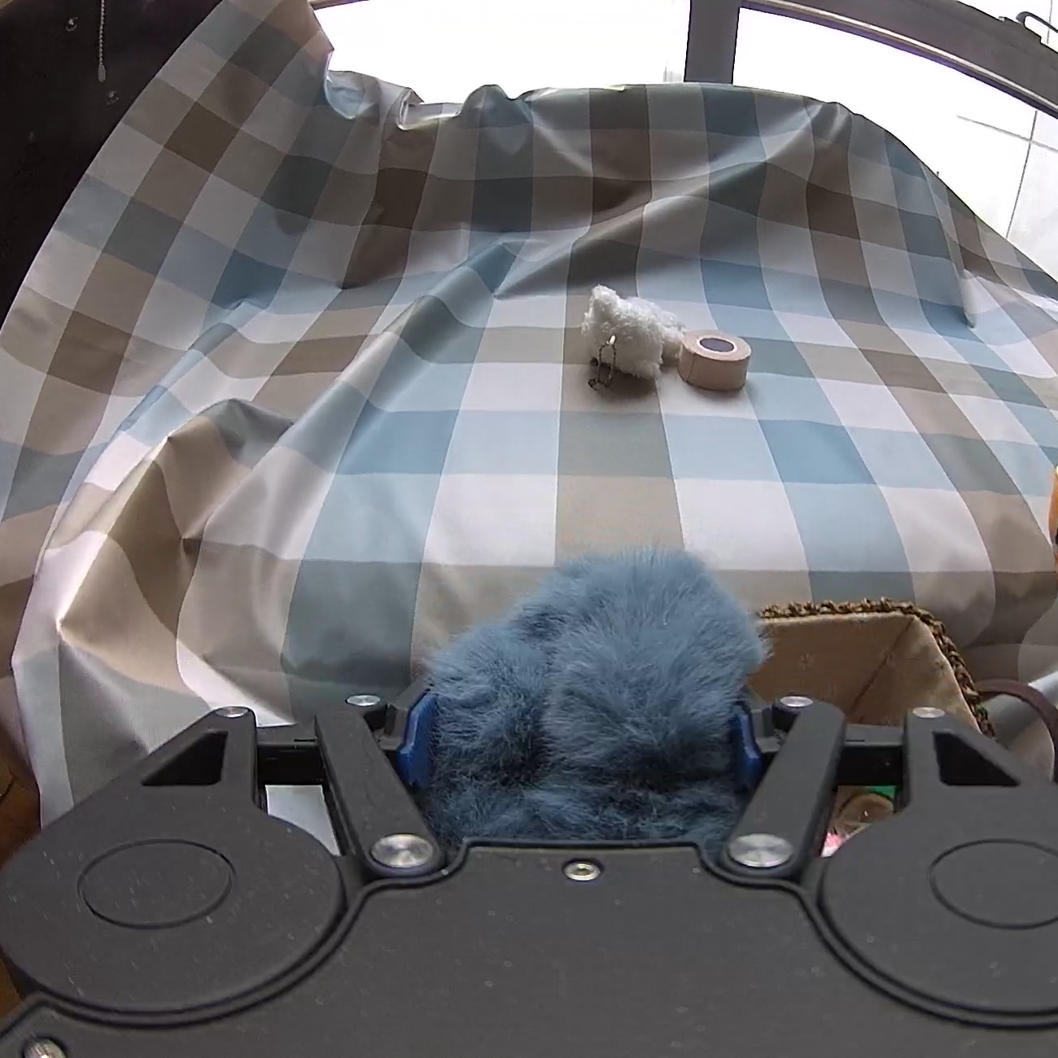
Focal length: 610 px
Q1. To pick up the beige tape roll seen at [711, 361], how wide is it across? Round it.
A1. 5 cm

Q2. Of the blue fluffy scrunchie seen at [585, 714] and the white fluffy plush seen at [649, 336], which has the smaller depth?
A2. the blue fluffy scrunchie

